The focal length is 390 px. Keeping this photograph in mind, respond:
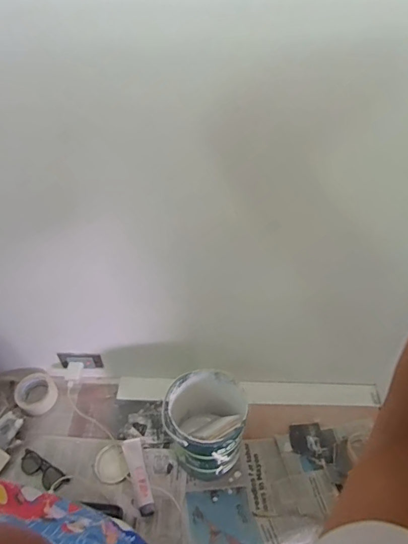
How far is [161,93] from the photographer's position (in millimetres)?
656

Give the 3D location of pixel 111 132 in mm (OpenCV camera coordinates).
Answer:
(-172, -258, 720)

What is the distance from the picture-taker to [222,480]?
0.932 meters

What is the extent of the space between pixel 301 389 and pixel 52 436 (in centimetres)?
66.8

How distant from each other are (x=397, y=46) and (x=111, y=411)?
0.995m

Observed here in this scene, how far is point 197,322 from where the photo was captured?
1010 millimetres

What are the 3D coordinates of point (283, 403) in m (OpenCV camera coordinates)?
(0.217, 0.357, 1.060)

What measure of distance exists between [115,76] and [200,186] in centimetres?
25.6

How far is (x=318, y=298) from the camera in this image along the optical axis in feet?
2.990

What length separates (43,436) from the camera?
0.997m

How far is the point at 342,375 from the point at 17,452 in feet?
2.748

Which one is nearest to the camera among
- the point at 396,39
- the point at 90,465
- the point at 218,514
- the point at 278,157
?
the point at 396,39

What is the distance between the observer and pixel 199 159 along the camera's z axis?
0.754 meters

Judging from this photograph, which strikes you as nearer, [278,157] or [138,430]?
[278,157]

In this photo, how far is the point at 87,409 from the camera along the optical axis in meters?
1.048

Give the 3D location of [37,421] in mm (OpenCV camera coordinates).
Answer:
(-436, 393, 1020)

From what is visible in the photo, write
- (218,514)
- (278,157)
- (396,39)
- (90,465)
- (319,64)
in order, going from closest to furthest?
(396,39) < (319,64) < (278,157) < (218,514) < (90,465)

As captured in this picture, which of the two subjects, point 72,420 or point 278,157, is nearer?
point 278,157

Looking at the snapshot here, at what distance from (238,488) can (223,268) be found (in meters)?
0.518

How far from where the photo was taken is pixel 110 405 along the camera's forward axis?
1059 mm

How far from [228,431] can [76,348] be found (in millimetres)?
488

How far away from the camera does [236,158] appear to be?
0.745 meters
